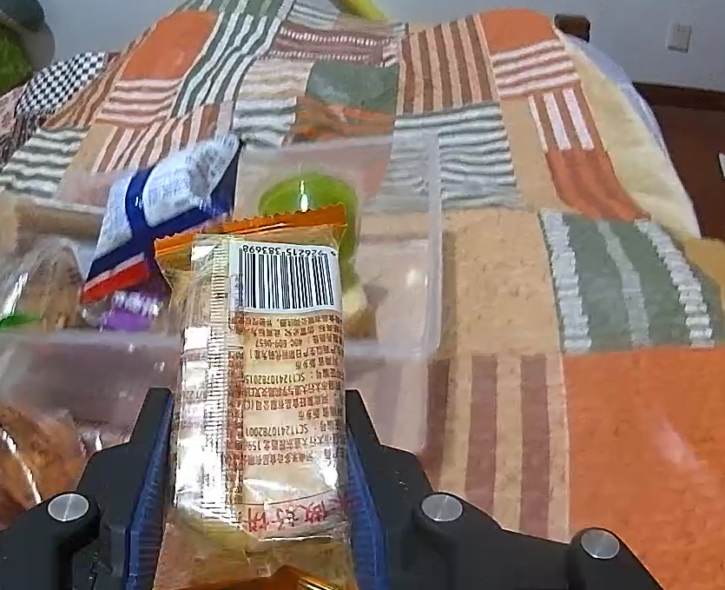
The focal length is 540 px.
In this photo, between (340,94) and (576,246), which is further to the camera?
(340,94)

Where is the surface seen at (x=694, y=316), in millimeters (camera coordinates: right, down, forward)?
(176, 12, 242)

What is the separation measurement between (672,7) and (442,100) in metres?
1.357

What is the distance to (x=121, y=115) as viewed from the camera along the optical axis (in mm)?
646

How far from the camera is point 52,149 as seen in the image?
0.609 meters

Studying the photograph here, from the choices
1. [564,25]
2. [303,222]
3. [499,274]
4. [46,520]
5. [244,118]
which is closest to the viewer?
[46,520]

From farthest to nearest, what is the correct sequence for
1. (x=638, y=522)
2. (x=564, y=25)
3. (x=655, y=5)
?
1. (x=655, y=5)
2. (x=564, y=25)
3. (x=638, y=522)

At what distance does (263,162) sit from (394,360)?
0.175 metres

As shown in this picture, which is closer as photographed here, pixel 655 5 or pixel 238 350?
pixel 238 350

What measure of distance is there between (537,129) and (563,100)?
2.45 inches

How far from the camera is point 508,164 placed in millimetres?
476

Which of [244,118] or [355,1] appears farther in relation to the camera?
[355,1]

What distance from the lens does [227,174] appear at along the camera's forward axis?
11.18 inches

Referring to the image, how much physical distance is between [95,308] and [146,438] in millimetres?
180

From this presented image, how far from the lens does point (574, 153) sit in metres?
0.478

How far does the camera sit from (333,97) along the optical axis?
598 mm

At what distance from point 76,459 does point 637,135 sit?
0.560 metres

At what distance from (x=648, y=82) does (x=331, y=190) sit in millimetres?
1762

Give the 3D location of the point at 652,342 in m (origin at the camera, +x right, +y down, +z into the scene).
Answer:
(0.147, 0.024, 0.241)

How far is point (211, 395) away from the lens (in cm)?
10.0

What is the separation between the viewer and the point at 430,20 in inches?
57.67

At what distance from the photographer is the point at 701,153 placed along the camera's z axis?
1370 mm

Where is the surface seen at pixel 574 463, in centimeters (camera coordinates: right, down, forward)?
(9.3, 7.1, 21.0)
